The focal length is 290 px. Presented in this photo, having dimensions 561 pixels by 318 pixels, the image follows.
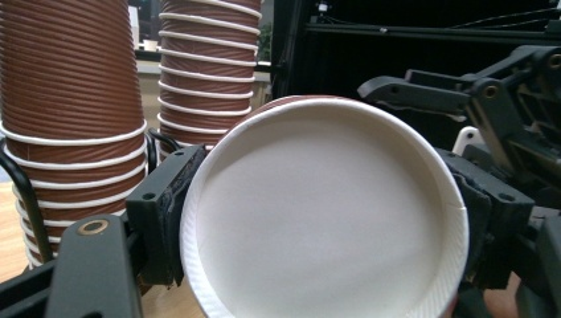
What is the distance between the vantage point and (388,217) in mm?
85

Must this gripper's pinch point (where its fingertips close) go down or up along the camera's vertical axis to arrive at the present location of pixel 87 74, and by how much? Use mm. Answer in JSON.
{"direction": "up", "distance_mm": 57}

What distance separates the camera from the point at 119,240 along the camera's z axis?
0.220 feet

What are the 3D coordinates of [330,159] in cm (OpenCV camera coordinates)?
(1.5, 0.0, 8.6)

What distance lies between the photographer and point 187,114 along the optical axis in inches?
9.61

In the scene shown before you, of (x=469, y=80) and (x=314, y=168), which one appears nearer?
(x=314, y=168)

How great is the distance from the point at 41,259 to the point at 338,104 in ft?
0.781

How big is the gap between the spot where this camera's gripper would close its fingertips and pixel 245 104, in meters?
0.170

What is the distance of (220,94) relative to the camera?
0.795ft

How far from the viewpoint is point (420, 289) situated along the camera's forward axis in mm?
83

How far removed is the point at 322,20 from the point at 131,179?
1.495 m

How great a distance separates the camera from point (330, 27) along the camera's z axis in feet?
4.425

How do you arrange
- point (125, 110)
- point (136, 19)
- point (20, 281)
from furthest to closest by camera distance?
1. point (136, 19)
2. point (125, 110)
3. point (20, 281)

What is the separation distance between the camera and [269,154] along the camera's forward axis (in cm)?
8.7

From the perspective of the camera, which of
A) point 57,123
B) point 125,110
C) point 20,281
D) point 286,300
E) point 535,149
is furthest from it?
point 125,110

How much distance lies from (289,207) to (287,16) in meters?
1.682

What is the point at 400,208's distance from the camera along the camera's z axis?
85 mm

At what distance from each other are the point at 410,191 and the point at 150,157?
0.203 meters

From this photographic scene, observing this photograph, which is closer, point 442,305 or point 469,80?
point 442,305

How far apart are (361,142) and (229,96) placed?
0.596 feet

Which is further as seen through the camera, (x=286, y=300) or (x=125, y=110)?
(x=125, y=110)

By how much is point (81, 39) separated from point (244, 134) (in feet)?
0.480

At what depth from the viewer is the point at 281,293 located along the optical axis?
0.085m

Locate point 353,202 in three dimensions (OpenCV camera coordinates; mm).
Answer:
(22, 13, 85)

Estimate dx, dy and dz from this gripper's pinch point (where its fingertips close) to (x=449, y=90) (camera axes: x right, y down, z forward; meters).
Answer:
(0.062, -0.035, 0.009)

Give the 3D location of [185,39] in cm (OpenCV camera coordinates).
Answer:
(-7.4, -9.4, 22.5)

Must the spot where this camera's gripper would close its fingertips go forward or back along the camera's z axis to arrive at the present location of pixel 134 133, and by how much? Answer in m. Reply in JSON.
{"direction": "forward", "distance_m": 0.092}
